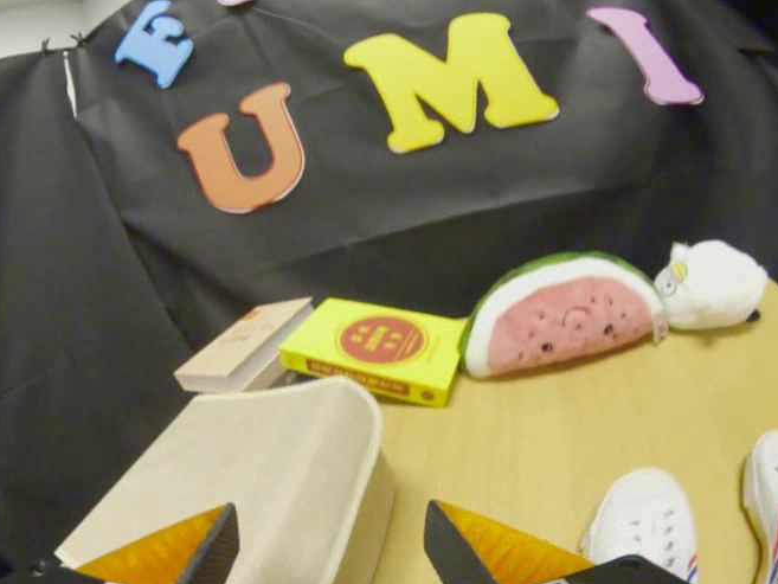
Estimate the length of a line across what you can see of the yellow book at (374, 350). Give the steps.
True span: about 26.8 cm
Opposite edges: (288, 337), (457, 364)
Apparent span = sqrt((457 - 288)^2 + (364 - 337)^2) = 171 px
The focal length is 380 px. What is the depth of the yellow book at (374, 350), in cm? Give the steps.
Distance = focal length * true span / apparent span = 380 * 26.8 / 171 = 59.6 cm
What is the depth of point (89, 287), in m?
0.854
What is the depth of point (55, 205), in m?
0.771
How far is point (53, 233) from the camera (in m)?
0.775
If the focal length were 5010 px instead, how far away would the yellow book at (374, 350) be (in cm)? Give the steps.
Distance = focal length * true span / apparent span = 5010 * 26.8 / 171 = 785.2 cm
